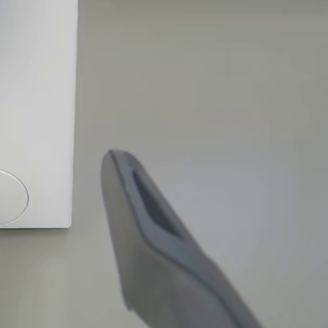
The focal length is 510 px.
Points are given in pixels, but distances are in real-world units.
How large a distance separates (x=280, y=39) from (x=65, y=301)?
714 mm

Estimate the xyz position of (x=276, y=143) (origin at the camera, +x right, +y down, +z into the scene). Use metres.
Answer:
(0.157, -0.033, 0.856)

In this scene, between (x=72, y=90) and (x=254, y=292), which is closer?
(x=72, y=90)

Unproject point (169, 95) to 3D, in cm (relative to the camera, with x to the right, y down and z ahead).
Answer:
(1.0, -11.5, 92.1)

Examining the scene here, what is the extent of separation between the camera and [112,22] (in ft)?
3.615

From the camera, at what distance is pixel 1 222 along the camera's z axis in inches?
24.54

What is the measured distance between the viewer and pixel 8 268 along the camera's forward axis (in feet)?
2.024

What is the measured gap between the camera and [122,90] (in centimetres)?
91.7

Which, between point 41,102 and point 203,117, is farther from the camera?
point 203,117

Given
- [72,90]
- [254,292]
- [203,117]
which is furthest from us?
[203,117]

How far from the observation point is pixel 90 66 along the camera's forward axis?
964 millimetres

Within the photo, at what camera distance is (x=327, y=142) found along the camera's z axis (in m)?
0.873

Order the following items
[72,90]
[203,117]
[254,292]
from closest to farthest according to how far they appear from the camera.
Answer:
[72,90]
[254,292]
[203,117]

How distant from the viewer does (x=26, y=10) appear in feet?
1.428

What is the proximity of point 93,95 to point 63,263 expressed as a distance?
35.1 centimetres

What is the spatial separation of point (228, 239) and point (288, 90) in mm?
359

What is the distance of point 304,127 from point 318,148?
1.79 inches

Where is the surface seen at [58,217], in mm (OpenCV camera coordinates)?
(-123, 66, 633)

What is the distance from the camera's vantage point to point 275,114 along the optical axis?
909 mm

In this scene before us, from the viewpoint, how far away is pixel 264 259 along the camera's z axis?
2.273 feet

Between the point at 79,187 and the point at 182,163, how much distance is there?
0.155 metres

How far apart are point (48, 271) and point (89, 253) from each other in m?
0.055
